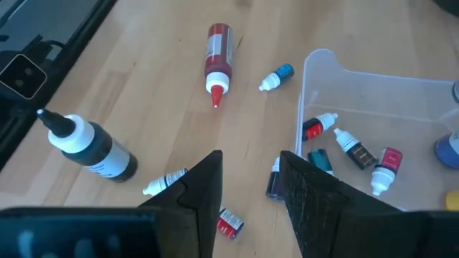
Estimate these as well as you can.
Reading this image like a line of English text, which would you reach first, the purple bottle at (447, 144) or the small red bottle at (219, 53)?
the small red bottle
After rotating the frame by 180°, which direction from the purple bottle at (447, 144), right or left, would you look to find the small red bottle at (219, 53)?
right
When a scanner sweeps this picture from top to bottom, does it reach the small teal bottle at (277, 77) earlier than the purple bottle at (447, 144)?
yes
